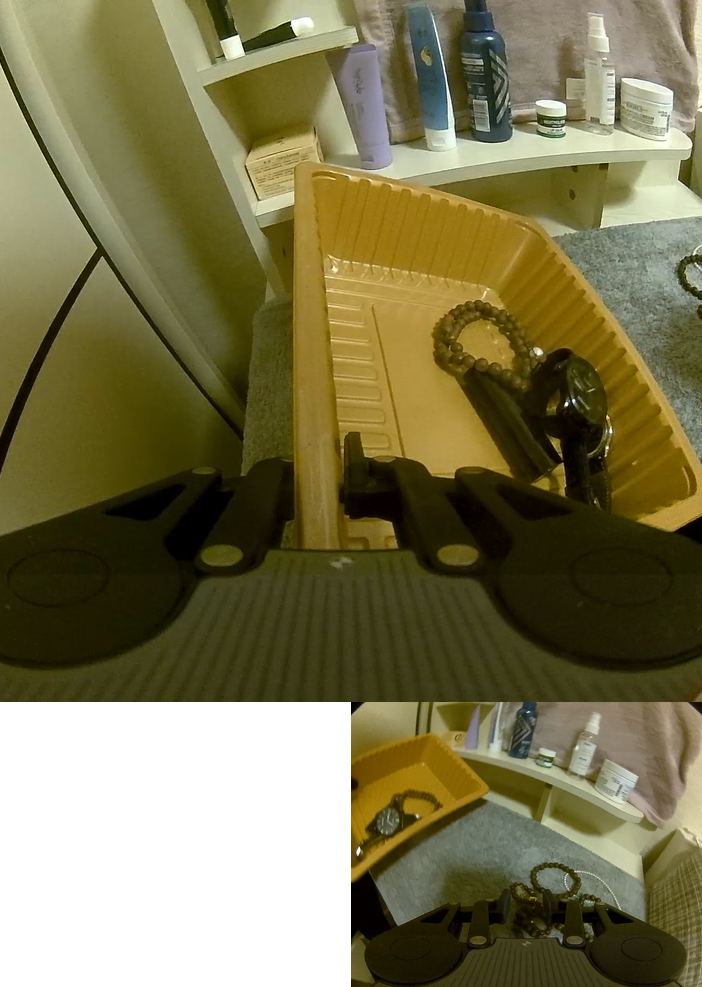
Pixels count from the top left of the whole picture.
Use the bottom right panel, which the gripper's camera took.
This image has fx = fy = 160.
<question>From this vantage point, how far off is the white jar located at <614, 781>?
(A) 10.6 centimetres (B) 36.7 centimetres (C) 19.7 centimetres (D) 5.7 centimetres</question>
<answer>(C) 19.7 centimetres</answer>
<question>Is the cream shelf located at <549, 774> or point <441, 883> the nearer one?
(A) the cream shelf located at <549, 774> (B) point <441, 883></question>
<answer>(B) point <441, 883></answer>
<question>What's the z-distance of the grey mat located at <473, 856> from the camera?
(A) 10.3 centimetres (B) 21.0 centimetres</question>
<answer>(B) 21.0 centimetres</answer>
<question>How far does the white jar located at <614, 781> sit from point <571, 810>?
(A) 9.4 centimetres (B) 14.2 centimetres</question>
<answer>(B) 14.2 centimetres</answer>
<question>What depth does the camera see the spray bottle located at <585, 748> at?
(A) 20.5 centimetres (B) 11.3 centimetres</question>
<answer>(A) 20.5 centimetres</answer>
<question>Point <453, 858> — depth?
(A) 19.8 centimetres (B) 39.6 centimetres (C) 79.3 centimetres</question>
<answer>(A) 19.8 centimetres</answer>
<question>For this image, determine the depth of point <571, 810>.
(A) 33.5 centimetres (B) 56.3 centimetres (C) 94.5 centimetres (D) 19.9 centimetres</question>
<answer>(A) 33.5 centimetres</answer>
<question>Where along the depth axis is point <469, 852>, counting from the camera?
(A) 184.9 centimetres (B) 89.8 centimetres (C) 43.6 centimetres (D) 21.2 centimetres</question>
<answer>(D) 21.2 centimetres</answer>
